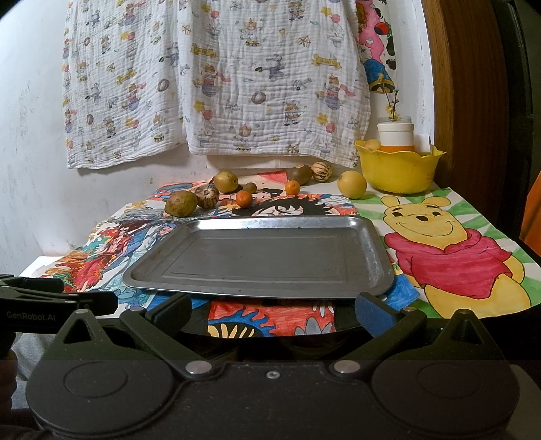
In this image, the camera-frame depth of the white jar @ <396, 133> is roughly 0.450 metres.
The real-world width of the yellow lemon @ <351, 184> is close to 0.062 metres.
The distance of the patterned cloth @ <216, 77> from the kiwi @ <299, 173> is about 0.321 metres.
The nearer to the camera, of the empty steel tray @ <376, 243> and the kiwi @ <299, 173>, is the empty steel tray.
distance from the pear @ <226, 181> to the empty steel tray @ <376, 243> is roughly 0.393 metres
